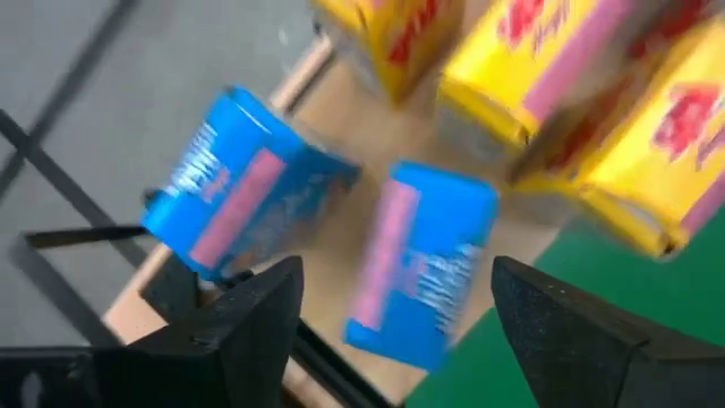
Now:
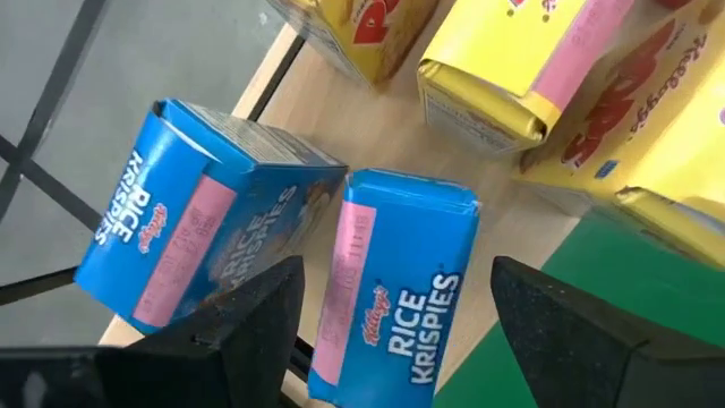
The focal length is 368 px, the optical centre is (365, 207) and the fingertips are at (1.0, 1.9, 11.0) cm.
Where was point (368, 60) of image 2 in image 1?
[393, 79]
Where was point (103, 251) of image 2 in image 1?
[172, 199]
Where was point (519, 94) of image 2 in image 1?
[511, 109]
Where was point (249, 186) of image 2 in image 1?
[296, 162]
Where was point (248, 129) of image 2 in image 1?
[293, 121]
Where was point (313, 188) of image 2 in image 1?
[334, 180]
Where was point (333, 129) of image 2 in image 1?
[352, 138]
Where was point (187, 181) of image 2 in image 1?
[248, 151]
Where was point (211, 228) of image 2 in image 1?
[262, 191]
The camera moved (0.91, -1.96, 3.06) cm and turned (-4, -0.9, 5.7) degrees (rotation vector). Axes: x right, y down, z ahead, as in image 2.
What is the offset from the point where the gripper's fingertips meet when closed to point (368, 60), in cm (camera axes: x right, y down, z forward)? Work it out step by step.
In image 1: (393, 79)
Lens distortion: small
Corrected for the turn = (393, 79) rotated by (4, 0.9, -5.7) degrees = (385, 47)
Shift in x = 385 - 368 = 17 px
Pixels from centre = 385 - 365 = 20 px
Depth = (focal length * move right - pixels from centre * move ahead) / shift = (368 * 0.91 - 20 * 3.06) / 17 = (334.88 - 61.2) / 17 = 273.68 / 17 = 16.1 cm
Right of the camera = (x - centre x) * depth / focal length = (368 - 365) * 16.1 / 368 = 0.1 cm
Down from the camera = (y - centre y) * depth / focal length = (60 - 207) * 16.1 / 368 = -6.4 cm
Offset = (right, down, depth) - fingertips = (0.1, -6.4, 16.1) - (1.0, 1.9, 11.0) = (-0.9, -8.3, 5.1) cm
Is that point where the fingertips would close? no
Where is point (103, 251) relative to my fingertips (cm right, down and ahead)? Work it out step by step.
In image 1: (172, 199)
Lens distortion: small
Corrected for the turn = (172, 199) rotated by (4, 0.9, -5.7) degrees = (178, 192)
Shift in x = 178 - 103 = 75 px
Pixels from centre = 178 - 365 = -187 px
Depth = (focal length * move right - pixels from centre * move ahead) / shift = (368 * 0.91 - (-187) * 3.06) / 75 = (334.88 - (-572.22)) / 75 = 907.1 / 75 = 12.1 cm
Right of the camera = (x - centre x) * depth / focal length = (103 - 365) * 12.1 / 368 = -8.6 cm
Down from the camera = (y - centre y) * depth / focal length = (251 - 207) * 12.1 / 368 = 1.4 cm
Offset = (right, down, depth) - fingertips = (-8.6, 1.4, 12.1) - (1.0, 1.9, 11.0) = (-9.6, -0.5, 1.1) cm
Is that point where the fingertips would close? no
